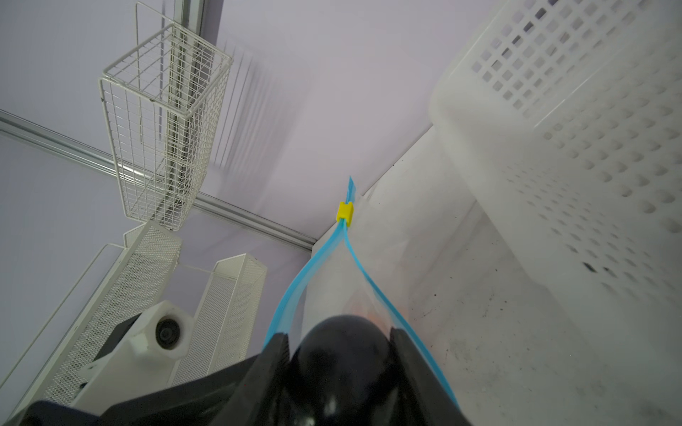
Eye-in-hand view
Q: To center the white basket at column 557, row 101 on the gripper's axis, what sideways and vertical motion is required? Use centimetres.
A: Right by 21.7 centimetres / up by 6.8 centimetres.
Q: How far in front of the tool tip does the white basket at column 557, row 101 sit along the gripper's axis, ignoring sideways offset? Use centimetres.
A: Roughly 18.5 centimetres.
